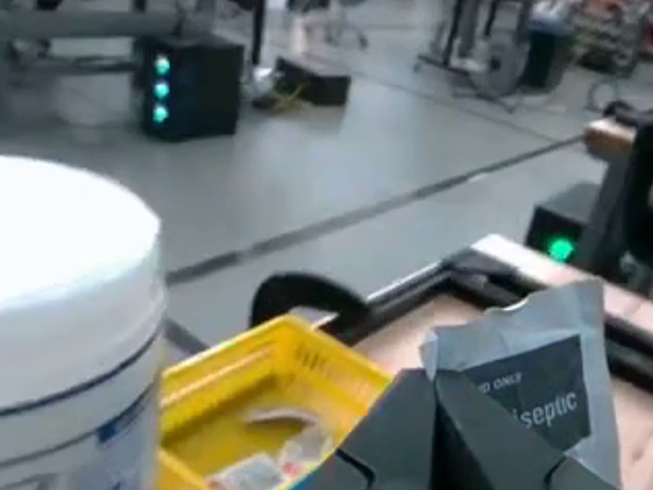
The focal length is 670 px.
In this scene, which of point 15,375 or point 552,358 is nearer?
point 552,358

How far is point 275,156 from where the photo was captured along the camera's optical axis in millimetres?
3527

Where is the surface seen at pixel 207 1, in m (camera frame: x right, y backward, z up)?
(-0.636, -3.788, 1.316)

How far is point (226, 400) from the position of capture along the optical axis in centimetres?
44.0

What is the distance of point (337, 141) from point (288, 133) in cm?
28.5

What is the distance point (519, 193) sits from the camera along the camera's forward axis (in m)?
3.571

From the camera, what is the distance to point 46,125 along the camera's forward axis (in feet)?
11.212

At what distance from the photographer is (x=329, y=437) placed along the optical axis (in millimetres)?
436

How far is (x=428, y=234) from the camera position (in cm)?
288.1

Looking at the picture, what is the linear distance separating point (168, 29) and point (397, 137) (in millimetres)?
1487

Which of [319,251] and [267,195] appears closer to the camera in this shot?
[319,251]

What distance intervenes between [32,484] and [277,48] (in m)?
4.801

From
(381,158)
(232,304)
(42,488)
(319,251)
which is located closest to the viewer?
(42,488)

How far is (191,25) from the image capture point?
3545 mm

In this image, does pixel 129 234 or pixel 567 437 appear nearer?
pixel 567 437

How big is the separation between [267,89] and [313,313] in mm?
3702

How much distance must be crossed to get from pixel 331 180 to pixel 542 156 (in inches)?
64.72

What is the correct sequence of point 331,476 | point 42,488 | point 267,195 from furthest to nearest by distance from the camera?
1. point 267,195
2. point 42,488
3. point 331,476

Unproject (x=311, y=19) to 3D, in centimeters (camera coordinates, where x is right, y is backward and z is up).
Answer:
(-10.7, -529.1, 171.7)

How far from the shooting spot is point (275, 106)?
169.52 inches

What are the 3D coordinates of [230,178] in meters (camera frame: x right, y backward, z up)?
(-0.438, -3.168, 0.300)

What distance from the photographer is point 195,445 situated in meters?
0.417

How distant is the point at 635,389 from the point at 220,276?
1.905m
